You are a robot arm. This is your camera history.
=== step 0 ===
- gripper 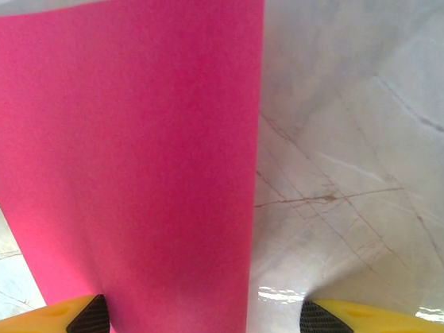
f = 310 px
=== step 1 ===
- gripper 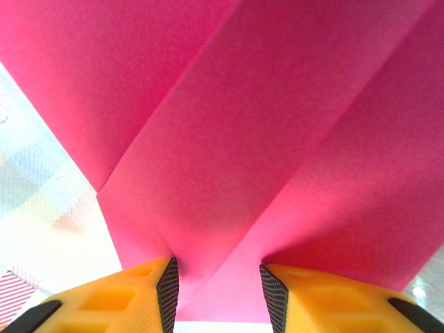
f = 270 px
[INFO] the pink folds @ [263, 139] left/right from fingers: 7mm to the right.
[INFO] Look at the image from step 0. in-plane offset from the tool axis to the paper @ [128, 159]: 20mm to the left, 46mm up.
